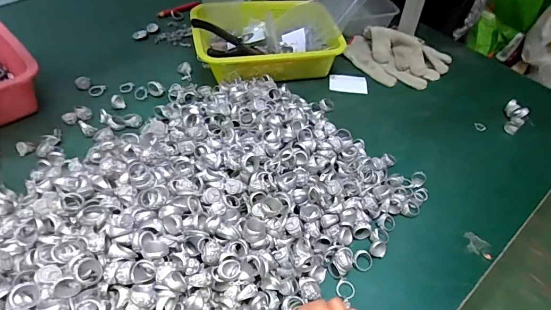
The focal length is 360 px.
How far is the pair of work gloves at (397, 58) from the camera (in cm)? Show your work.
Edge pixels: (353, 36), (439, 79)
Physical size ≈ 20.1 cm
Apparent size = √((439 − 353)² + (79 − 36)²) = 96 px
Depth = focal length × physical size / apparent size = 360 × 20.1 / 96 = 75.4 cm
